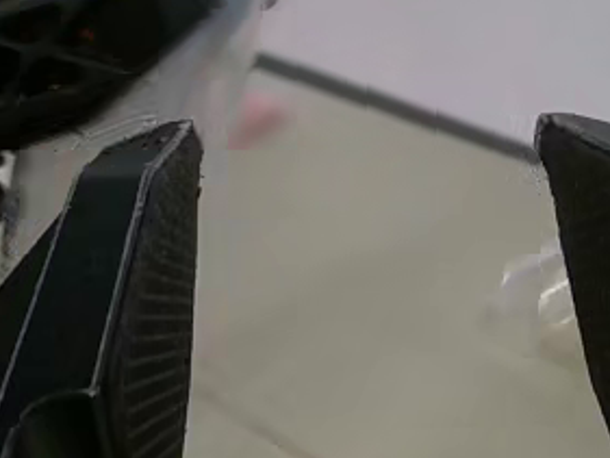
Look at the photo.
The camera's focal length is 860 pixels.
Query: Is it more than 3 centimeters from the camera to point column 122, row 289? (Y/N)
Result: Y
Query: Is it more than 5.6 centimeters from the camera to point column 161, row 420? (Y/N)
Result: Y
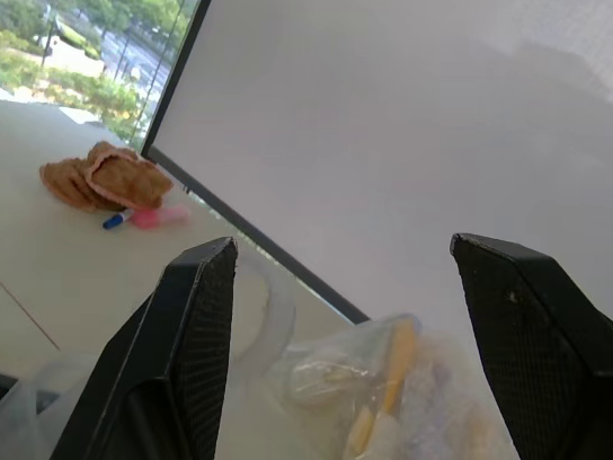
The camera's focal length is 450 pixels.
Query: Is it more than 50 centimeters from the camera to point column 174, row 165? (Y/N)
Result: Y
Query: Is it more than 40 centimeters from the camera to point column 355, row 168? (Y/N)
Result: Y
